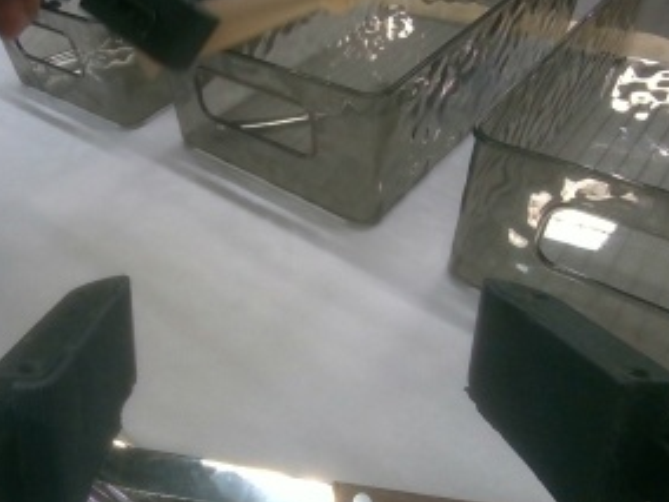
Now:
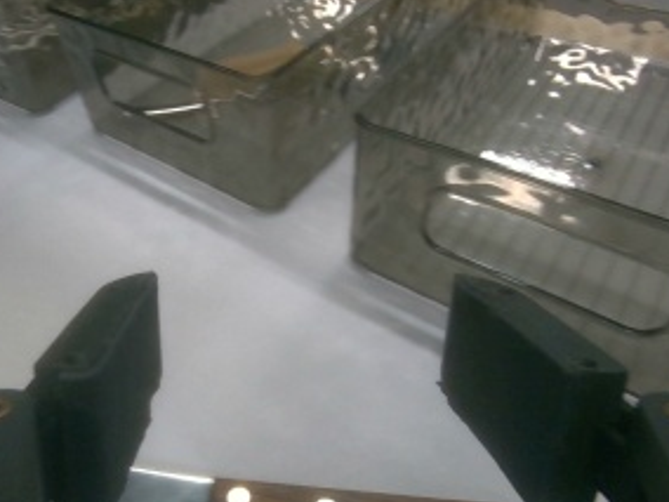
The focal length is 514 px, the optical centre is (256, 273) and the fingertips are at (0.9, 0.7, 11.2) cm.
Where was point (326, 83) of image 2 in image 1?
[427, 101]
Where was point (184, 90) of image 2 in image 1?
[279, 105]
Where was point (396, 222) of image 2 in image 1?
[507, 239]
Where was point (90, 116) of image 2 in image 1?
[181, 130]
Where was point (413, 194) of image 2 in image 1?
[529, 210]
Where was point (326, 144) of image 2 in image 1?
[421, 161]
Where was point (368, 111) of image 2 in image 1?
[487, 125]
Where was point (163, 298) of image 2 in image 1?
[257, 307]
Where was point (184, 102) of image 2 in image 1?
[277, 117]
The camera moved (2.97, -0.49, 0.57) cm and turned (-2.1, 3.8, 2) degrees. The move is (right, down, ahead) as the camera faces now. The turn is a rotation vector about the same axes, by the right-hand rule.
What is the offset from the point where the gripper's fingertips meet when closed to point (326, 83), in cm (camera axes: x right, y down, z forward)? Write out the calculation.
Match in image 1: (427, 101)
Lens distortion: small
Without the rotation = (427, 101) rotated by (2.1, -3.8, -2) degrees = (386, 78)
Parallax in x = 386 - 326 = 60 px
Pixels from centre = 386 - 256 = 130 px
Depth = (focal length × move right - pixels from centre × move ahead) / parallax = (514 × 2.97 - 130 × 0.57) / 60 = (1526.58 - 74.1) / 60 = 1452.48 / 60 = 24.2 cm
Right of the camera = (x - centre x) × depth / focal length = (326 - 256) × 24.2 / 514 = 3.3 cm
Down from the camera = (y - centre y) × depth / focal length = (83 - 273) × 24.2 / 514 = -8.9 cm
Offset = (right, down, depth) - fingertips = (3.3, -8.9, 24.2) - (0.9, 0.7, 11.2) = (2.4, -9.6, 13.0) cm
Between the fingers? no
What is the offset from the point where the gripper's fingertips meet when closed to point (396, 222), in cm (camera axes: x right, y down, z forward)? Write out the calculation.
Match in image 1: (507, 239)
Lens distortion: small
Without the rotation = (507, 239) rotated by (2.1, -3.8, -2) degrees = (465, 213)
Parallax in x = 465 - 396 = 69 px
Pixels from centre = 465 - 256 = 209 px
Depth = (focal length × move right - pixels from centre × move ahead) / parallax = (514 × 2.97 - 209 × 0.57) / 69 = (1526.58 - 119.13) / 69 = 1407.45 / 69 = 20.4 cm
Right of the camera = (x - centre x) × depth / focal length = (396 - 256) × 20.4 / 514 = 5.6 cm
Down from the camera = (y - centre y) × depth / focal length = (222 - 273) × 20.4 / 514 = -2.0 cm
Offset = (right, down, depth) - fingertips = (5.6, -2.0, 20.4) - (0.9, 0.7, 11.2) = (4.7, -2.7, 9.2) cm
Between the fingers? no
